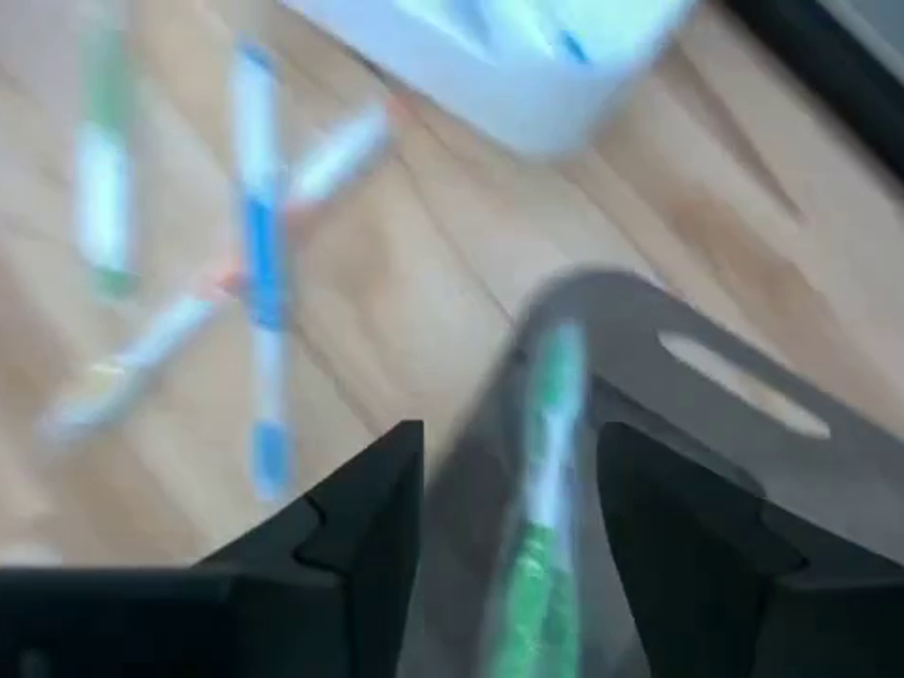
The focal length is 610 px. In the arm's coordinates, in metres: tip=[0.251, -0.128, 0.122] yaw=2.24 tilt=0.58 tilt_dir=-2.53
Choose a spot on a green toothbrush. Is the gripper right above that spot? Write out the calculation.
Green toothbrush: at (547, 452)
Where the gripper would land: (467, 464)
Gap right in the image ≈ 0.031 m
Gap up in the image ≈ 0.005 m
Image right, in the arm's axes = (cos(yaw), sin(yaw)) = (cos(2.24), sin(2.24)) = (-0.620, 0.784)
Image up, in the arm's axes = (-sin(yaw), cos(yaw)) = (-0.784, -0.620)
Move = gap right * image right + gap up * image up = 0.031 * (-0.620, 0.784) + 0.005 * (-0.784, -0.620) = (-0.023, 0.021) m
Goal = tip + move = (0.251, -0.128) + (-0.023, 0.021) = (0.228, -0.107) m
Length of the move = sqrt((-0.023)^2 + 0.021^2) = 0.031 m
Lined up (within 0.02 m)? 0.031 >= 0.02, so no
